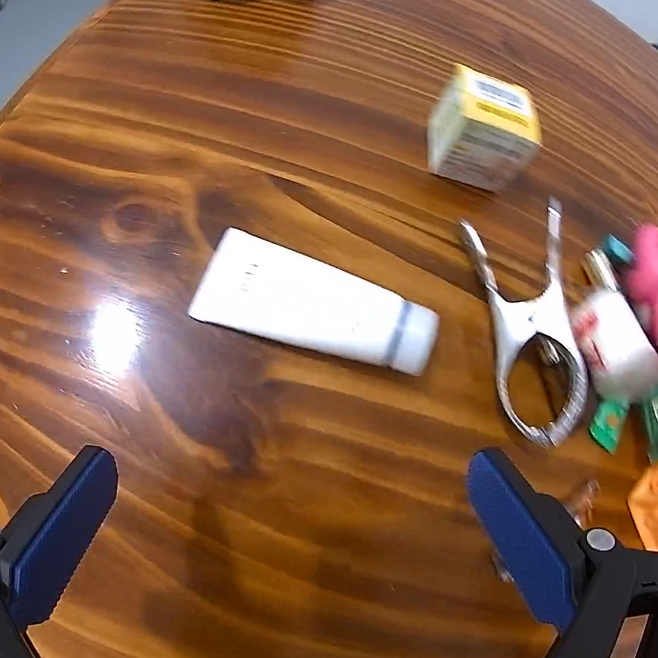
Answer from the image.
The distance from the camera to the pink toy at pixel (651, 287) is 173 mm.
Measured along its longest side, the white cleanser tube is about 110 mm.
